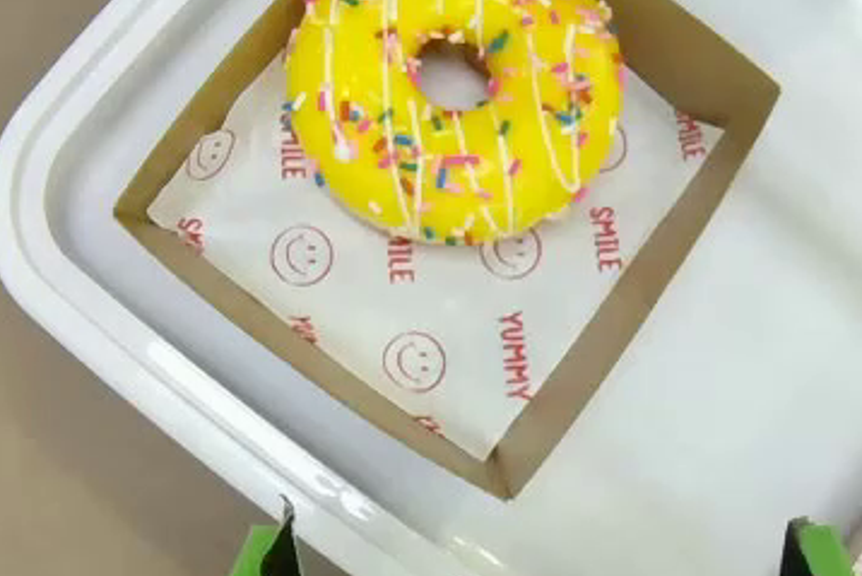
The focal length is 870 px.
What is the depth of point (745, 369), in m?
0.26
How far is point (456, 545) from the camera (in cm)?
23.1
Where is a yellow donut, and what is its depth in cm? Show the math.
Position in the image: (434, 174)
Endpoints: (287, 84), (620, 84)
Apparent size = 620 − 287 = 333 px
Real size ≈ 9.0 cm
Depth = focal length × real size ÷ apparent size = 870 × 9.0 ÷ 333 = 23.5 cm
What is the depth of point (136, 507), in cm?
23.3
